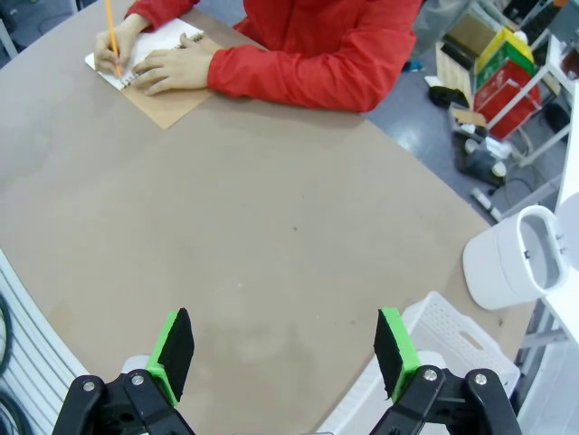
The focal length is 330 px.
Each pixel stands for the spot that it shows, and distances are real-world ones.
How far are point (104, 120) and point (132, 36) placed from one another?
0.177 meters

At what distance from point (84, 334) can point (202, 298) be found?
0.175 metres

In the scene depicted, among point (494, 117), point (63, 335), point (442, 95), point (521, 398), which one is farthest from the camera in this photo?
point (442, 95)

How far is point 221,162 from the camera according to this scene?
48.4 cm

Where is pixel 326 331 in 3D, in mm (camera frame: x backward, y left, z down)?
(-422, -48, 141)

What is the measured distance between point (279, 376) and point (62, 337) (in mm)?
301

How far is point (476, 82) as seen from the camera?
202.1cm

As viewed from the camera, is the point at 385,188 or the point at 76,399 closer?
the point at 76,399

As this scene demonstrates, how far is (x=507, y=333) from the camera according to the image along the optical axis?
462 mm

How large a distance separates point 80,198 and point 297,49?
514mm

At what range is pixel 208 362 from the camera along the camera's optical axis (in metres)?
0.383

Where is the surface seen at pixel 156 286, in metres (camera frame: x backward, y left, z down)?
(-0.405, 0.175, 0.081)

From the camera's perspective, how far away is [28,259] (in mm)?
378

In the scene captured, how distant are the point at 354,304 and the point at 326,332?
2.21 inches

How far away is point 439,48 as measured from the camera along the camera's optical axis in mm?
2122

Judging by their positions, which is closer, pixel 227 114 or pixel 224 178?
pixel 224 178

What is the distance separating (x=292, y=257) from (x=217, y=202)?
0.433 feet

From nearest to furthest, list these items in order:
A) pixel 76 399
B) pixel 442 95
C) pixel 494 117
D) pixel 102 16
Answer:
pixel 76 399
pixel 102 16
pixel 494 117
pixel 442 95

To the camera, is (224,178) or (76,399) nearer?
(76,399)

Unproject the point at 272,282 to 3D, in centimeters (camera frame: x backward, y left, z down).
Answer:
(-43.4, 2.3, 7.6)

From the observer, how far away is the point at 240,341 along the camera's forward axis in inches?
15.74

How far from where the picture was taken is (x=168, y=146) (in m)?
0.479

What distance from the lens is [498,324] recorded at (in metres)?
0.466
